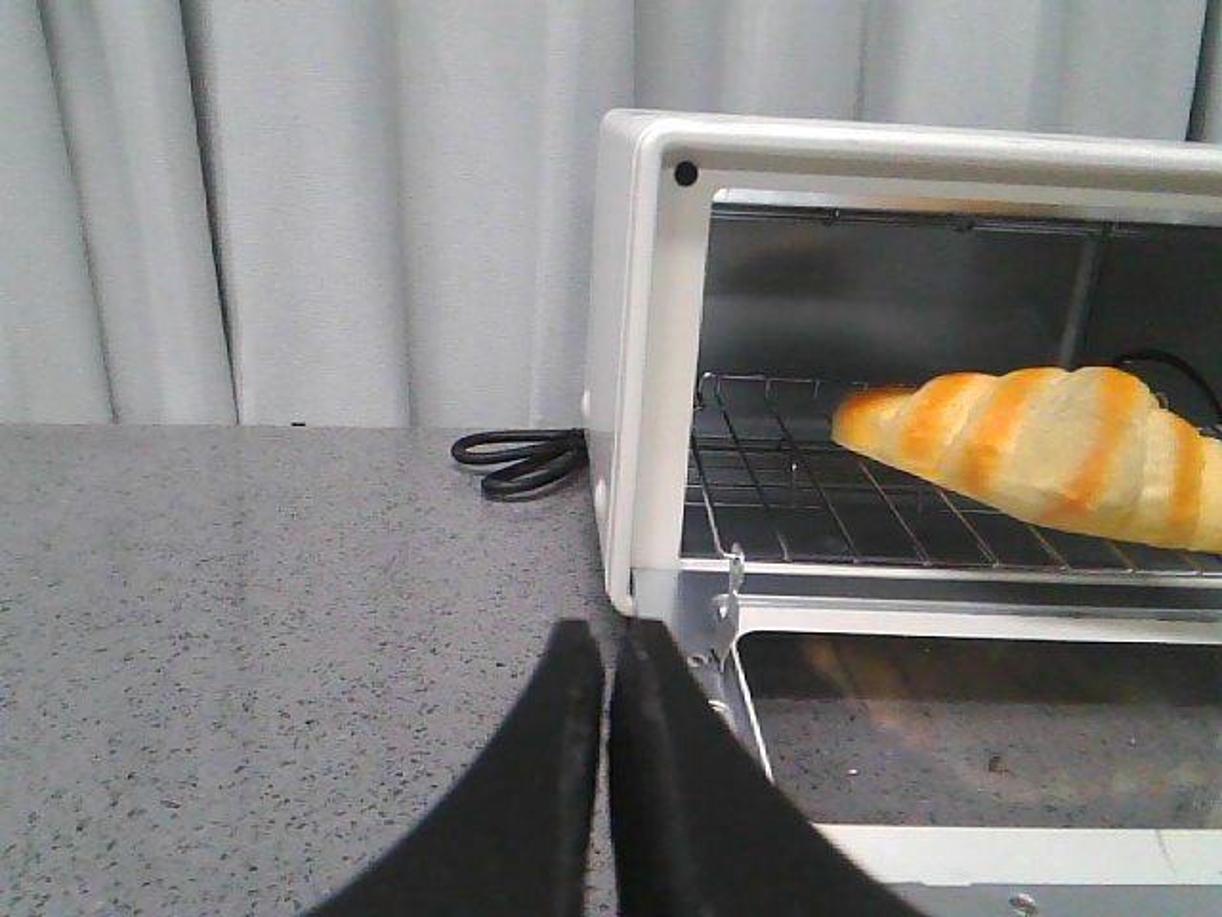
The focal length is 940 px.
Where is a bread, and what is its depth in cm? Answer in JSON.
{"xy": [1075, 449], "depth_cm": 31.9}
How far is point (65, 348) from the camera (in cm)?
58.6
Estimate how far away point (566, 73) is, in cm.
55.0
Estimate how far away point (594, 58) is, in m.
0.55
